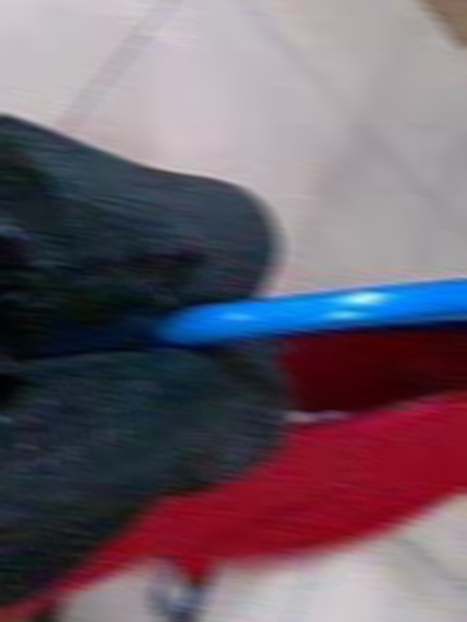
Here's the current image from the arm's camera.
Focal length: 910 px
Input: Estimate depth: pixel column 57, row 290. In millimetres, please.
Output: Looking through the camera, pixel column 57, row 290 is about 68 mm away.
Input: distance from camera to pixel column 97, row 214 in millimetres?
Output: The camera sees pixel column 97, row 214 at a depth of 69 mm.
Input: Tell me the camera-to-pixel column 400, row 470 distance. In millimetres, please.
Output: Pixel column 400, row 470 lies at roughly 175 mm from the camera.
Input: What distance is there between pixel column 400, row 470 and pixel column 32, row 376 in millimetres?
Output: Taking depth into account, pixel column 400, row 470 and pixel column 32, row 376 are 122 mm apart.
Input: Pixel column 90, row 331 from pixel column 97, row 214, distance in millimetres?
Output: The real-world distance between pixel column 90, row 331 and pixel column 97, row 214 is approximately 11 mm.
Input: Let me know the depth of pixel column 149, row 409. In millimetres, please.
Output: Pixel column 149, row 409 has a depth from the camera of 71 mm.
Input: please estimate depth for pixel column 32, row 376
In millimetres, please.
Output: The z-distance from the camera to pixel column 32, row 376 is 65 mm.
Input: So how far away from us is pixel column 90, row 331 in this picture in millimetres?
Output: The distance from the camera to pixel column 90, row 331 is 76 mm.
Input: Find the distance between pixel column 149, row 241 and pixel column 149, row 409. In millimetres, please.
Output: The distance from pixel column 149, row 241 to pixel column 149, row 409 is 13 mm.
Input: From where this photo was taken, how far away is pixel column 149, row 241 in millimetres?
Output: Pixel column 149, row 241 has a depth from the camera of 73 mm.
